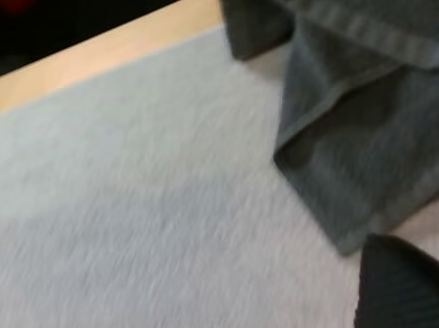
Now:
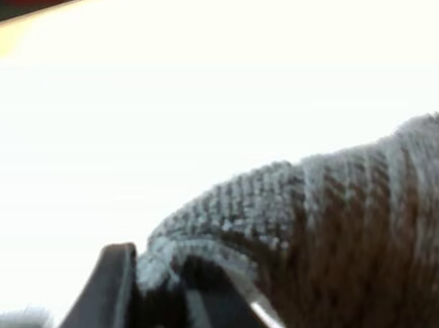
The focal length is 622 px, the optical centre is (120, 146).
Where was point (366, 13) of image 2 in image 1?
[154, 74]
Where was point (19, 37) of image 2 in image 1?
out of view
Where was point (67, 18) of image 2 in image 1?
out of view
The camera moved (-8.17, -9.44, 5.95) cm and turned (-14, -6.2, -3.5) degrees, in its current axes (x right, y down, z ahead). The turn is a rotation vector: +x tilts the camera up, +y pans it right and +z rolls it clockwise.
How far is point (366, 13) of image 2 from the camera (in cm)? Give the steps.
In image 1: (154, 74)
Lens distortion: small
Corrected for the turn = (154, 74) rotated by (14, 6.2, 3.5) degrees = (236, -85)
Parallax in x = 236 - 366 = -130 px
Pixels from centre = 236 - 120 = 116 px
Depth = (focal length · move right - pixels from centre · move ahead) / parallax = (622 · (-8.17) - 116 · 5.95) / (-130) = (-5081.74 - 690.2) / (-130) = -5771.94 / (-130) = 44.4 cm
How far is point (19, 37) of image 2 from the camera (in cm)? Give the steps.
In image 1: out of view, so can't triangulate
Estimated depth ≈ 71.0 cm
